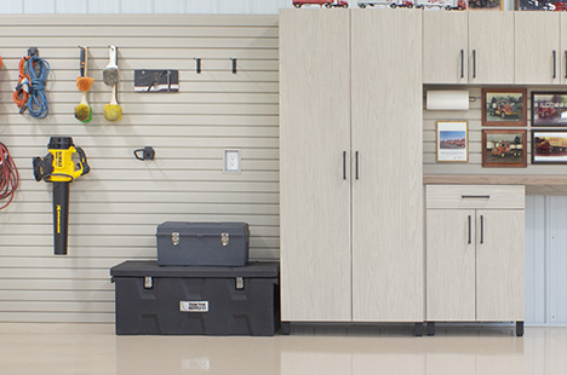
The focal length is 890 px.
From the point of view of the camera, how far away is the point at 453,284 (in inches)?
235

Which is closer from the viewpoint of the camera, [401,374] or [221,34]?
[401,374]

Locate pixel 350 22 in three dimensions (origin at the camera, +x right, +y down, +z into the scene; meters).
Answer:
(0.46, -1.12, 5.95)

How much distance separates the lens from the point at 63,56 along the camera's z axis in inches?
265

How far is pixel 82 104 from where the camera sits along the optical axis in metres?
6.64

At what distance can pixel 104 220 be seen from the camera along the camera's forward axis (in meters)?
6.76

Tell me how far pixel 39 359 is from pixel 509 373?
285 cm

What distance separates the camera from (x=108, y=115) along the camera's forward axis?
661 centimetres

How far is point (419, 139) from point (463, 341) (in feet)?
4.56

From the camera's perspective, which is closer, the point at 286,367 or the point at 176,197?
the point at 286,367

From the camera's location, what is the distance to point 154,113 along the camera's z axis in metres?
6.69

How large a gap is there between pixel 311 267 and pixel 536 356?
1.60 metres

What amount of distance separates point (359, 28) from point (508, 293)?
2.07 m

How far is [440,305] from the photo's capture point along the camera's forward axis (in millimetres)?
5972

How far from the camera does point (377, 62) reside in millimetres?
5940

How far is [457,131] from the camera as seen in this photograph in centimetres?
633

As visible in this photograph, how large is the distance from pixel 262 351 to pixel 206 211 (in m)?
1.38

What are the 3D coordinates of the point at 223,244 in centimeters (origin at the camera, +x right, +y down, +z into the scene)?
(-41, 40, 625)

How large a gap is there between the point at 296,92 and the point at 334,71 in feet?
0.97

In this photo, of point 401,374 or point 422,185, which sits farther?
point 422,185

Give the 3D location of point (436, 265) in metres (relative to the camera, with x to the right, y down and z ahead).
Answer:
(1.04, 0.53, 5.96)
